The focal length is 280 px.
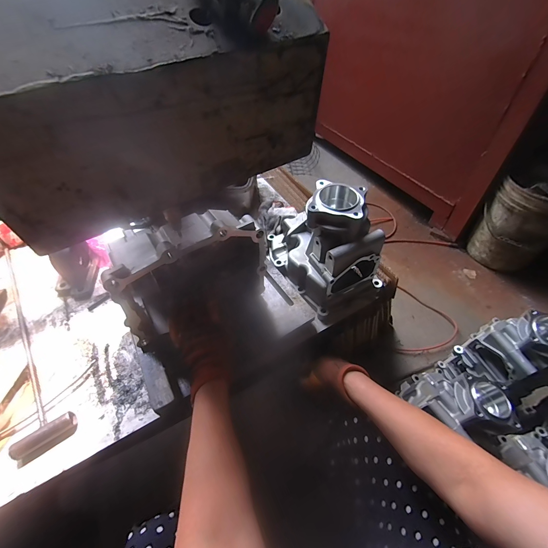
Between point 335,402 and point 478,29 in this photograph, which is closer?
point 335,402

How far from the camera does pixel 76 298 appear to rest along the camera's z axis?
61.8 centimetres

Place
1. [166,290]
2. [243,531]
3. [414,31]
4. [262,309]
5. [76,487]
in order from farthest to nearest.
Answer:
1. [414,31]
2. [76,487]
3. [262,309]
4. [166,290]
5. [243,531]

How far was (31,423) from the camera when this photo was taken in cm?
46.2

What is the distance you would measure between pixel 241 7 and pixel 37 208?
0.648 ft

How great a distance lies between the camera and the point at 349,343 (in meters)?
0.843

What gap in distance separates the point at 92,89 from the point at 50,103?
0.081ft

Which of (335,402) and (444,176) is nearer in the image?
(335,402)

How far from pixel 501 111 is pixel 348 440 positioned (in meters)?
1.231

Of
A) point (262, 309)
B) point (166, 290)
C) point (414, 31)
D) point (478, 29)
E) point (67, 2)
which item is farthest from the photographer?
point (414, 31)

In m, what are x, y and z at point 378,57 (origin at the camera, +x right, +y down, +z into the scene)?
(0.514, -1.058, 1.405)

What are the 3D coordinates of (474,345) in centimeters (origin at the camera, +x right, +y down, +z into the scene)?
(53.0, 18.9, 73.6)

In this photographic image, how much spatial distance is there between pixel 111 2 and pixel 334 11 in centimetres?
173.0

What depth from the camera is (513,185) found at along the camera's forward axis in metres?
1.081

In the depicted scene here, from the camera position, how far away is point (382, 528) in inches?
15.91

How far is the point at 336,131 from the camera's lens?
1776 mm

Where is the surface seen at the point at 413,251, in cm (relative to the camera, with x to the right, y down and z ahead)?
(69.0, -10.8, 139.1)

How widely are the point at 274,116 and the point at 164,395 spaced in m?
0.386

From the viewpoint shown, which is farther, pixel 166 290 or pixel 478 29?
pixel 478 29

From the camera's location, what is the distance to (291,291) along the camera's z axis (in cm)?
57.2

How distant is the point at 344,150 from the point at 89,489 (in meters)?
1.955

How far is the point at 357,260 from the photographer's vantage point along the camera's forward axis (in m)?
0.501

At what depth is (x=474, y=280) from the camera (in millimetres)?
1277
